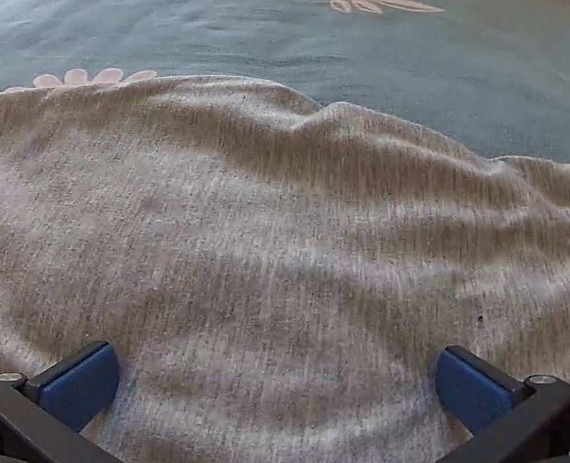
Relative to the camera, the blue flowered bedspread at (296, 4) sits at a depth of 422mm.
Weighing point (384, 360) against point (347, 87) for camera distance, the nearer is point (384, 360).
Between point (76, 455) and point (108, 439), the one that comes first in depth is point (76, 455).
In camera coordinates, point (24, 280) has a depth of 162mm.
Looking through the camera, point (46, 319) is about 151mm away.
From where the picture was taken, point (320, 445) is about 123mm away.
